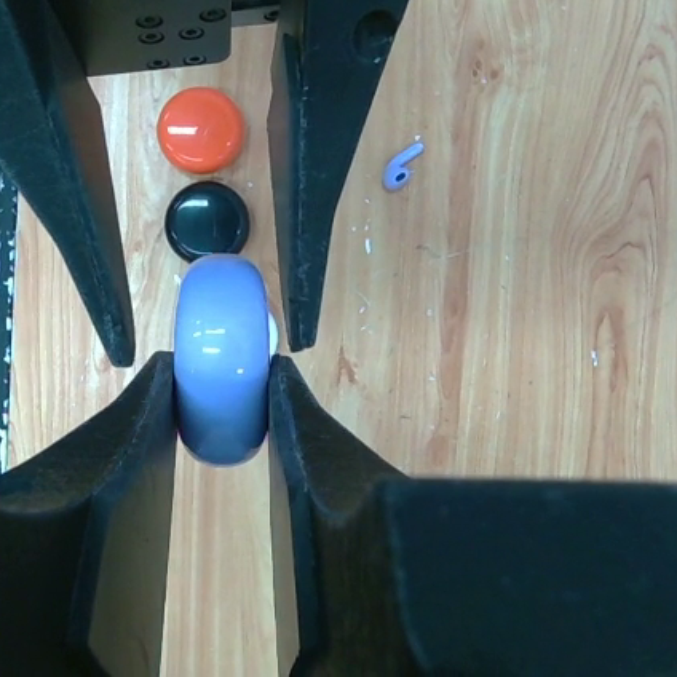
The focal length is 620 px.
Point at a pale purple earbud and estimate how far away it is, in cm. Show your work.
Location: (399, 165)
Endpoints: (383, 186), (423, 146)
Size in pixels = sqrt((423 - 383)**2 + (186 - 146)**2) = 57 px
Actual size ~ 3.4 cm
Depth = focal length * actual size / size in pixels = 620 * 3.4 / 57 = 37.0 cm
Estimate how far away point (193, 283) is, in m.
0.138
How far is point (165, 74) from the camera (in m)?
0.370
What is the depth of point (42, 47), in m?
0.106
